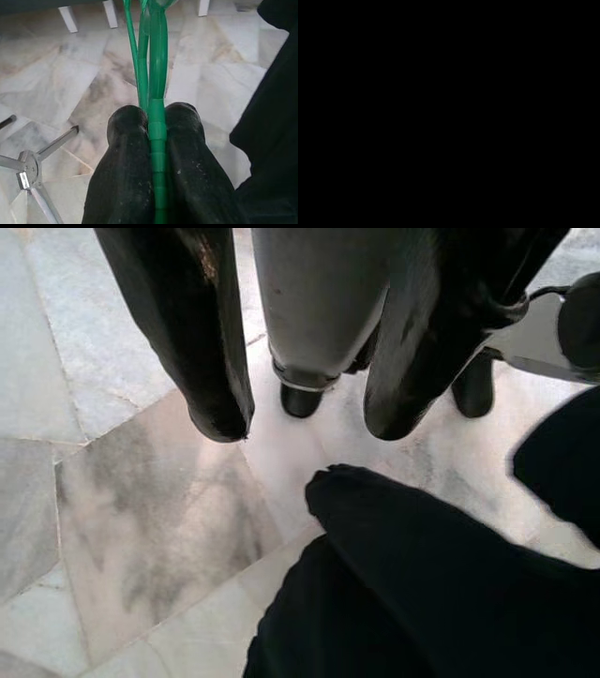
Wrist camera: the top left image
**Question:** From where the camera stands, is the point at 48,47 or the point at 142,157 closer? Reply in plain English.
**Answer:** The point at 142,157 is in front.

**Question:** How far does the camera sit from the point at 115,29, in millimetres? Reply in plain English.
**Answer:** Approximately 1091 mm.

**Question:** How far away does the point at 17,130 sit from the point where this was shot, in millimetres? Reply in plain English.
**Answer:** I'd estimate 869 mm.

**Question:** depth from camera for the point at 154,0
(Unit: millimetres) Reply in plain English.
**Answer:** It's about 78 mm away.

